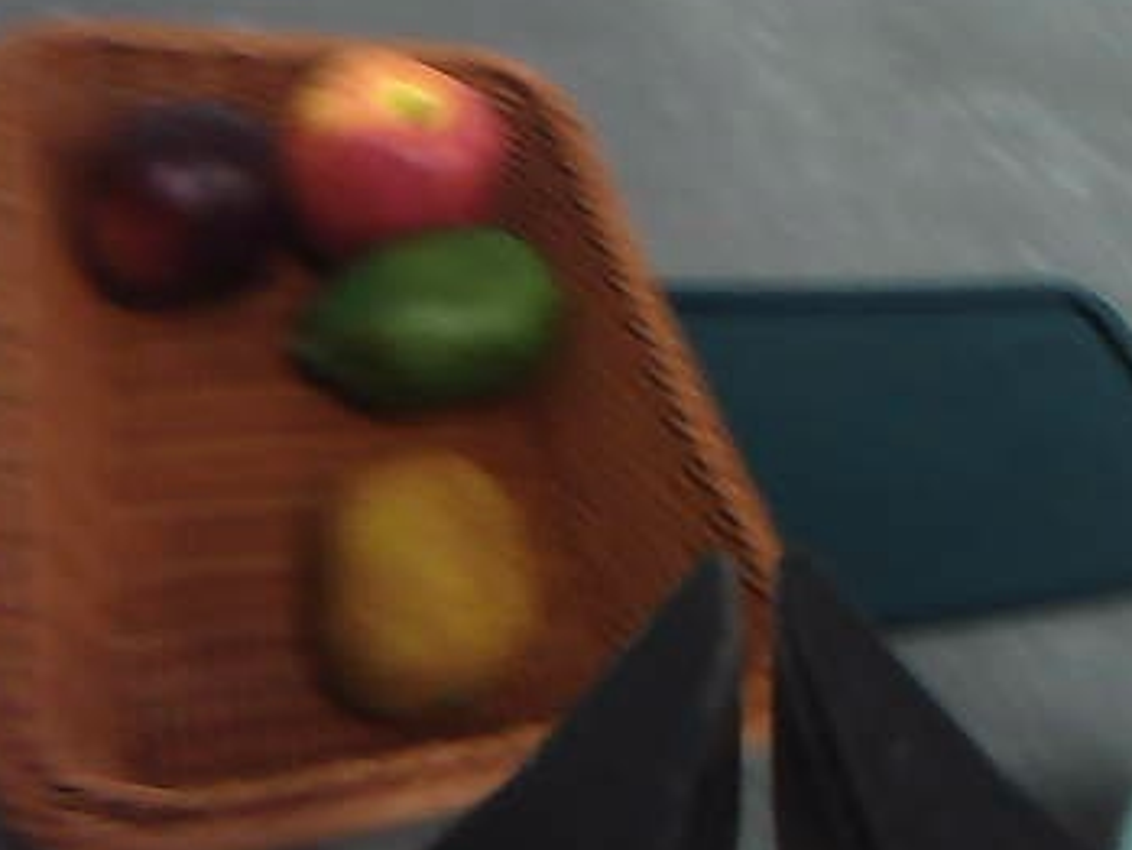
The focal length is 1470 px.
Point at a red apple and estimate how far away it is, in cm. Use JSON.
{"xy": [394, 144], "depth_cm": 46.7}
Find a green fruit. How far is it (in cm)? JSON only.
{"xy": [436, 313], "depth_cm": 44.1}
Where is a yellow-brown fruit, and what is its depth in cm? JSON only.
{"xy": [433, 582], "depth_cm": 36.9}
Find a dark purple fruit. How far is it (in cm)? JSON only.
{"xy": [176, 202], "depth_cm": 43.8}
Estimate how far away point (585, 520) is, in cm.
44.9
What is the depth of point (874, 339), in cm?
59.7
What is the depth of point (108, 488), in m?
0.410
